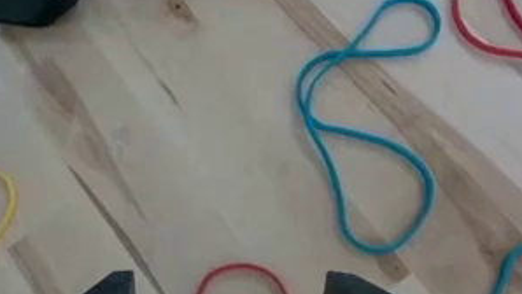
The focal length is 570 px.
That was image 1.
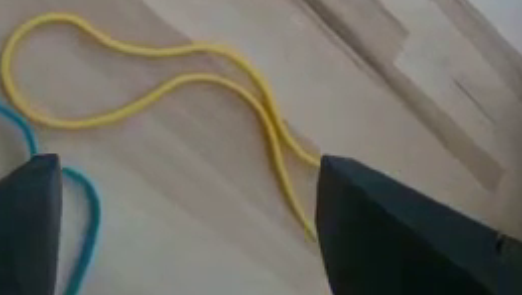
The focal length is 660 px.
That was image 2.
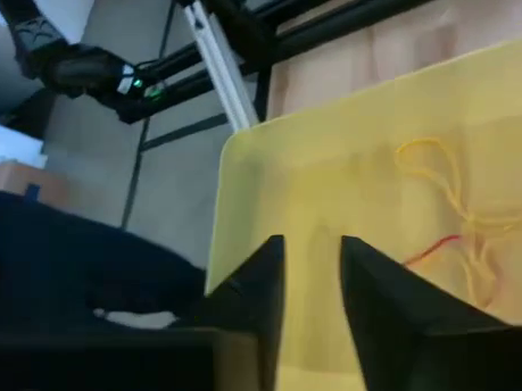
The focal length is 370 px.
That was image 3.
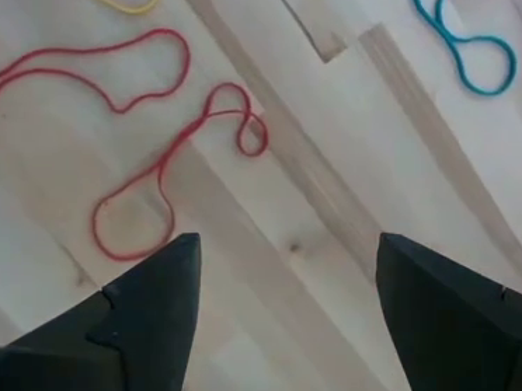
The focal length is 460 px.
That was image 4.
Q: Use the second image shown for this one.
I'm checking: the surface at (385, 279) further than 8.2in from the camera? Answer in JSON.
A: {"value": false}
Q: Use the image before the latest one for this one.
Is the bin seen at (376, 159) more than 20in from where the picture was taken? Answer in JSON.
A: {"value": false}
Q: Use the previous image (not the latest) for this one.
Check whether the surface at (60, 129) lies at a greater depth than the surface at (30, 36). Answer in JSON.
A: {"value": true}
